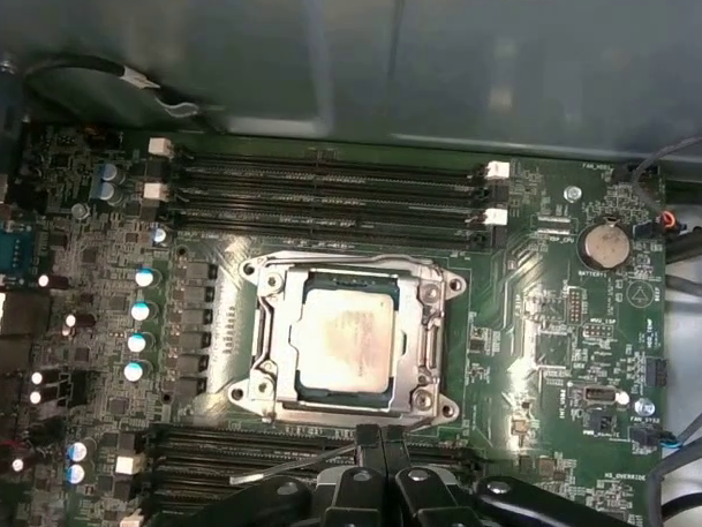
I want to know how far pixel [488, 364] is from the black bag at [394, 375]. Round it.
I don't see any black bag in this image.
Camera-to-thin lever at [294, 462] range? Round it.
It's roughly 0.19 metres from the lens.
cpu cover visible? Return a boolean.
True
